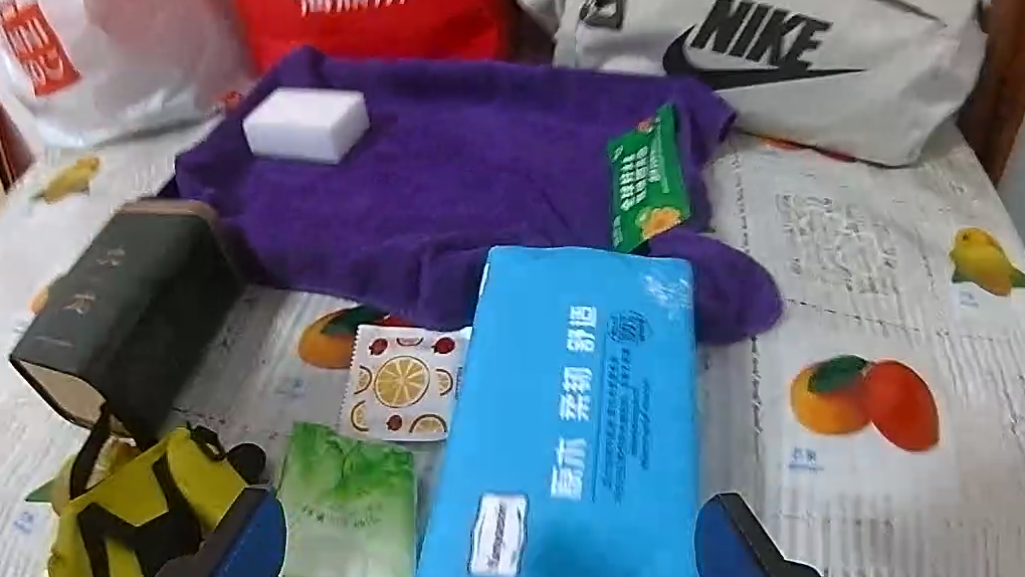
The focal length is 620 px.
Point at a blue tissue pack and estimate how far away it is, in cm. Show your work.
Pixel: (570, 445)
Edge pixels: (444, 451), (700, 462)
Apparent size = √((700 − 444)² + (462 − 451)²) = 256 px
True size ≈ 8.5 cm
Distance from the camera = focal length × true size ÷ apparent size = 620 × 8.5 ÷ 256 = 20.6 cm
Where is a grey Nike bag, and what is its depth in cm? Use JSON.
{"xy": [761, 23], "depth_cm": 34.7}
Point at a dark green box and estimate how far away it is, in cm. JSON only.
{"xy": [138, 305], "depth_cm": 26.3}
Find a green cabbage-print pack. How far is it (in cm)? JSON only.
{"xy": [349, 526], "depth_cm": 21.7}
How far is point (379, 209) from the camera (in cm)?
37.4
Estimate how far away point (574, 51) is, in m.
0.417
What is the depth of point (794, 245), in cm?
33.0
